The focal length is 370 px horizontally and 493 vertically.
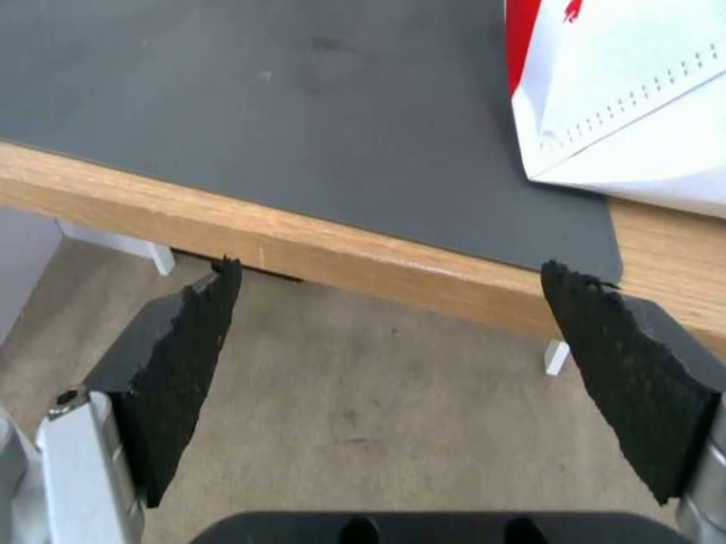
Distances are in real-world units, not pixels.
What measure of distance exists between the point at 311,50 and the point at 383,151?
0.499 ft

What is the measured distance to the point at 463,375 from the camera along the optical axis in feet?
3.42

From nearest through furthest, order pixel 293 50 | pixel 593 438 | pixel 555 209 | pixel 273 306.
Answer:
pixel 555 209, pixel 293 50, pixel 593 438, pixel 273 306

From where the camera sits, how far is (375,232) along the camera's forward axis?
21.5 cm

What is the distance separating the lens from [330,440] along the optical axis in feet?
3.06

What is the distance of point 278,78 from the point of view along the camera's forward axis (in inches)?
12.62

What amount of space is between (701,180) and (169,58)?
0.40 metres

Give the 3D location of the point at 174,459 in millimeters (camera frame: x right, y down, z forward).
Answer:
(-44, 31, 84)

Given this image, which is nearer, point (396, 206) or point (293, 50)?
point (396, 206)

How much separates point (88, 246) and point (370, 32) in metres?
1.31

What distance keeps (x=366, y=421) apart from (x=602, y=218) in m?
0.82

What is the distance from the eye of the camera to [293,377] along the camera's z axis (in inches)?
40.87

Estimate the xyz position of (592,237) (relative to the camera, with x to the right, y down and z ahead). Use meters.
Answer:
(0.128, -0.017, 0.211)

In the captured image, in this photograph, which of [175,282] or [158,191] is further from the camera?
[175,282]

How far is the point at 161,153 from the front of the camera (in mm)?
253

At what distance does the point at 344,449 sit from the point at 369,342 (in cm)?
25.8

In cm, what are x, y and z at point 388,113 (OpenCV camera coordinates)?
(1.7, -9.4, 28.8)

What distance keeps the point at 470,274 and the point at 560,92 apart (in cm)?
9.1

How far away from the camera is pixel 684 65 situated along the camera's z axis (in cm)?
17.7

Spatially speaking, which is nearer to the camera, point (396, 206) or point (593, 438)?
point (396, 206)

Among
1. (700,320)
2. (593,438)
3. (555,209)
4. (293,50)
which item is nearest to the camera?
(700,320)

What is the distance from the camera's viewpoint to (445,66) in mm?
337

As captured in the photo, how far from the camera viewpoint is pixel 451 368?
1.06 meters
